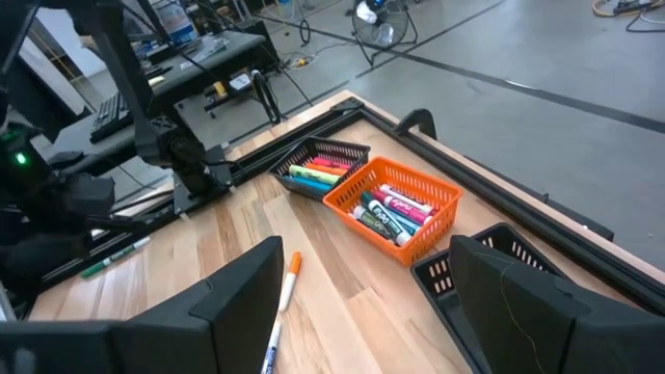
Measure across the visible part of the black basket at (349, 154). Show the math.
Physical size ≈ 12.7 cm
Edges: (288, 190), (345, 142)
Apparent size = sqrt((345 - 288)^2 + (190 - 142)^2) = 75 px
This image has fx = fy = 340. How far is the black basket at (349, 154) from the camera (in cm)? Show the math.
Depth = focal length * physical size / apparent size = 340 * 12.7 / 75 = 57.6 cm
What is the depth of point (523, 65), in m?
2.414
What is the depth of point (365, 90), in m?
2.947
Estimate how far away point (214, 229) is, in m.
0.600
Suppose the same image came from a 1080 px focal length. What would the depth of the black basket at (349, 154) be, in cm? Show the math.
Depth = focal length * physical size / apparent size = 1080 * 12.7 / 75 = 182.9 cm
